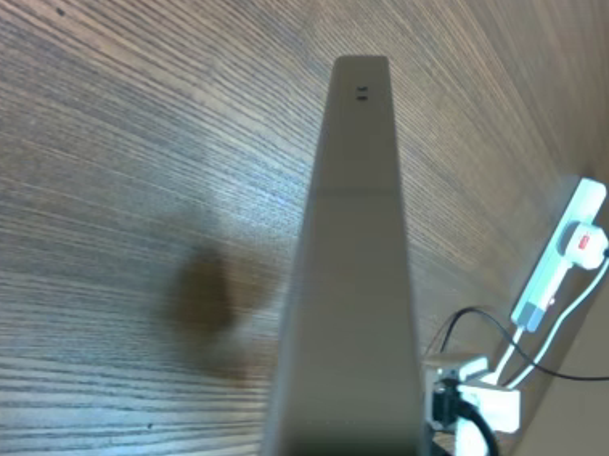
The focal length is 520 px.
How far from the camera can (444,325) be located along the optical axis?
49.5 cm

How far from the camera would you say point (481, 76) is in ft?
1.237

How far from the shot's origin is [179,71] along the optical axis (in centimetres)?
22.2

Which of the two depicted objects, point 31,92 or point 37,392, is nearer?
point 31,92

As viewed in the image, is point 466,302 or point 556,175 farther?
point 556,175

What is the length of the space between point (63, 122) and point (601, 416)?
3.297ft

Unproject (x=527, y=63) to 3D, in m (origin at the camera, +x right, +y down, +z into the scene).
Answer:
(0.185, -0.136, 0.417)

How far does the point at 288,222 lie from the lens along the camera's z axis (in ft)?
0.973

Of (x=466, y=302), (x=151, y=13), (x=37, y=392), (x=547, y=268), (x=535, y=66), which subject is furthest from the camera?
(x=547, y=268)

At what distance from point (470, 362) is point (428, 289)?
167 millimetres

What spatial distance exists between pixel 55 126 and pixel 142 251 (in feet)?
0.216

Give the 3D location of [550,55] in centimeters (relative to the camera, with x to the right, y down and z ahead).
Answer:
(21.6, -15.2, 44.2)

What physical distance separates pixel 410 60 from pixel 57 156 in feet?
0.683

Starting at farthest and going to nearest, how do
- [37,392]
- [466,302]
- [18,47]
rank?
[466,302] → [37,392] → [18,47]

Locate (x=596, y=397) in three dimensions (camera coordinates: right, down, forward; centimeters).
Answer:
(53.9, 31.3, 89.8)

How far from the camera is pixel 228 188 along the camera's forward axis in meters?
0.260

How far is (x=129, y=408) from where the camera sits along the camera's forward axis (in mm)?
269

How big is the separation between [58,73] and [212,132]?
0.069 m

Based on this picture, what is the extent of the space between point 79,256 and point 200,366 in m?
0.102

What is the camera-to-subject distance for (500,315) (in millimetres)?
596

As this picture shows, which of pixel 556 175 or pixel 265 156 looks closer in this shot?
pixel 265 156

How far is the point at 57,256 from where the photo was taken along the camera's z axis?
216mm

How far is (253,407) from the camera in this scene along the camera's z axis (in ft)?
1.108
